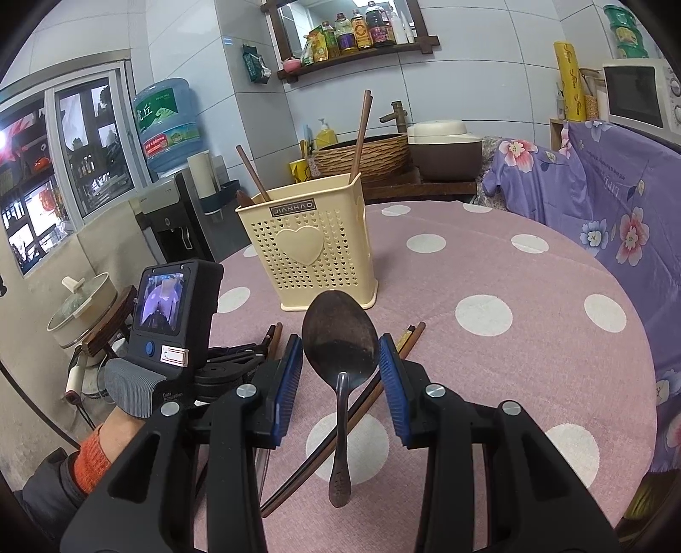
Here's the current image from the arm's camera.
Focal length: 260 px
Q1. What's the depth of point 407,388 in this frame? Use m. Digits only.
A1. 0.080

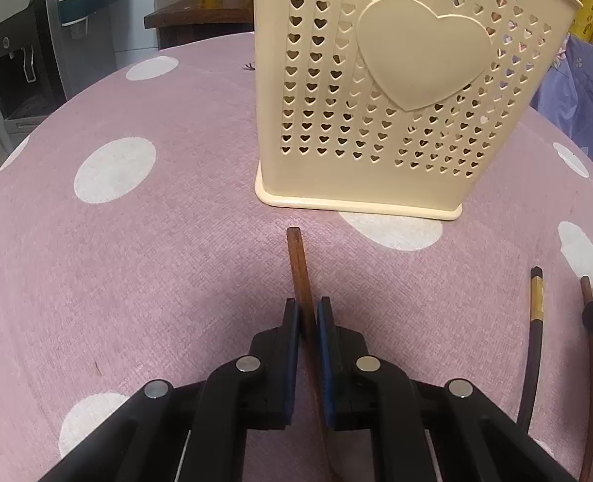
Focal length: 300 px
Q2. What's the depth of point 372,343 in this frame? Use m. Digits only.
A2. 0.125

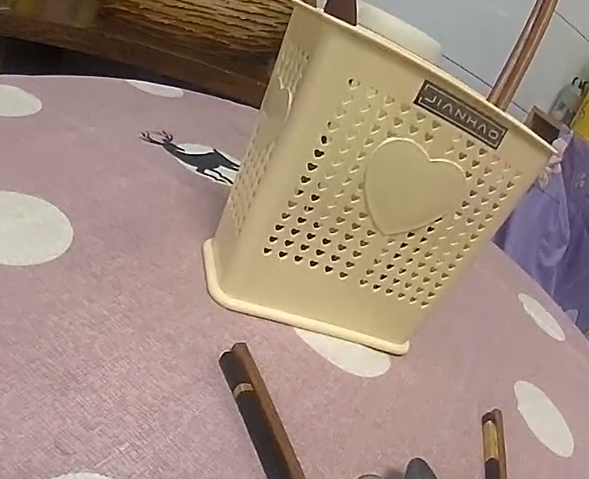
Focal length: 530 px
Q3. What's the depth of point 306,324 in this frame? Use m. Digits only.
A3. 0.290

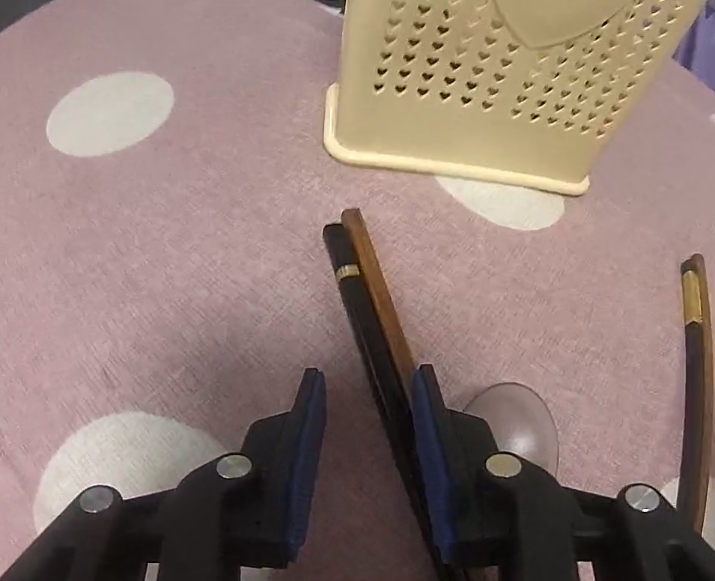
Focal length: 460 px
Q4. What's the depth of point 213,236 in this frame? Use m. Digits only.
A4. 0.158

